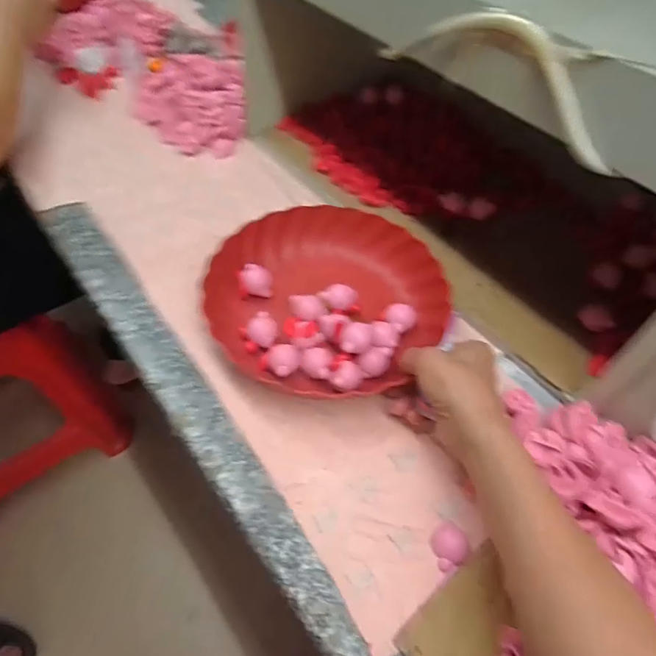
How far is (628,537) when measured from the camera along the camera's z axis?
1.149 feet

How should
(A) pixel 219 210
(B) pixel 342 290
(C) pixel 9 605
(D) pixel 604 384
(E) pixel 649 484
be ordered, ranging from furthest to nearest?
(C) pixel 9 605, (A) pixel 219 210, (B) pixel 342 290, (D) pixel 604 384, (E) pixel 649 484

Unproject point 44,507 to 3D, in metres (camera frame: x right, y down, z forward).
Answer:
(-0.687, 0.434, 1.142)

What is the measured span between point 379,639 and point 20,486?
1.10m

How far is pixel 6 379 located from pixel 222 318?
3.620ft

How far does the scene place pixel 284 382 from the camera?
450mm

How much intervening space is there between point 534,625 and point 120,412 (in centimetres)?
112.6

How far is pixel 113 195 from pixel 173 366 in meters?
0.30

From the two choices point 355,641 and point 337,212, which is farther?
point 337,212

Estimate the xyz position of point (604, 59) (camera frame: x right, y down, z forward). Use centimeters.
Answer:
(17.5, -16.9, 29.8)

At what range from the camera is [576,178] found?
0.59 metres

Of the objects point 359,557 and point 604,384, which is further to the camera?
point 604,384

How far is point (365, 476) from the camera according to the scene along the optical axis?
40.6 centimetres

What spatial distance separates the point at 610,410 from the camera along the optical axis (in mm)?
418

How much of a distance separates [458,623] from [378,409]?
0.576 ft

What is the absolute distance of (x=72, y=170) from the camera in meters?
0.66

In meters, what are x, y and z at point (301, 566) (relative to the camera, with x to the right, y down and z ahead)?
(-0.021, 0.183, 0.362)

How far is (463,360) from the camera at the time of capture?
14.95 inches

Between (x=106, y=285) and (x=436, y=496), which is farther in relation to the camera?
(x=106, y=285)

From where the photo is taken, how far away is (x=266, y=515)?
38.1cm

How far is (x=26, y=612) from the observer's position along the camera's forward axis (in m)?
1.07

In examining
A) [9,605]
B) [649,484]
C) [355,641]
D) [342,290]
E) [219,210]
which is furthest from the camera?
[9,605]

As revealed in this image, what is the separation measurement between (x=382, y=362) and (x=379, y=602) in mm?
197
